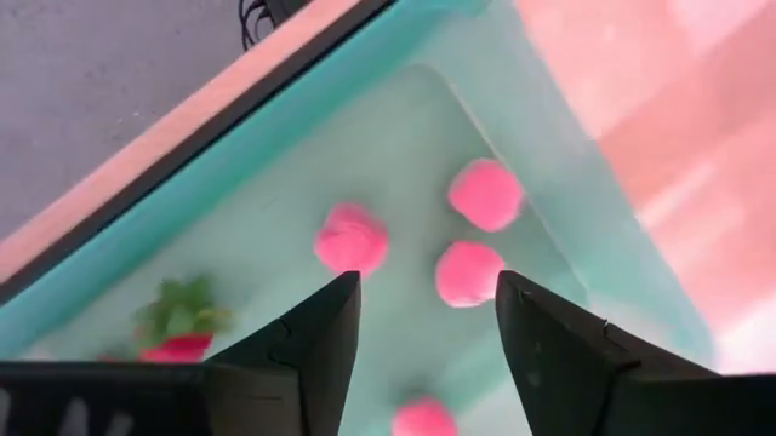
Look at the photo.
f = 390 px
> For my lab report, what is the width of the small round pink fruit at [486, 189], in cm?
approximately 3.3 cm
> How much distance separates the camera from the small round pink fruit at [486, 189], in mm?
approximately 172 mm
